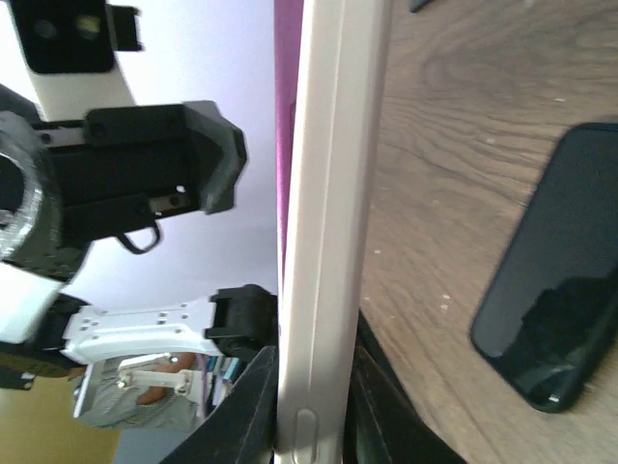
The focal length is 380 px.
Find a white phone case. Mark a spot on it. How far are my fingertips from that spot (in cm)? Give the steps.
Where the fingertips would meet: pixel (313, 368), depth ~ 9.5 cm
White phone case: pixel (346, 34), depth ~ 4.8 cm
Ahead = object depth - fingertip depth = 4.8 - 9.5 = -4.7 cm
Right of the fingertips ~ 0.3 cm
Down from the fingertips ~ -6.0 cm
Straight-line distance = sqrt(ahead**2 + right**2 + down**2) = sqrt((-4.7)**2 + 0.3**2 + (-6.0)**2) = 7.6 cm
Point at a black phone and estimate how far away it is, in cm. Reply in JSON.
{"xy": [546, 321], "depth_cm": 20.4}
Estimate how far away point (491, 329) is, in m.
0.237
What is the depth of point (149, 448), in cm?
308.5
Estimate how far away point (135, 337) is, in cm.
45.1
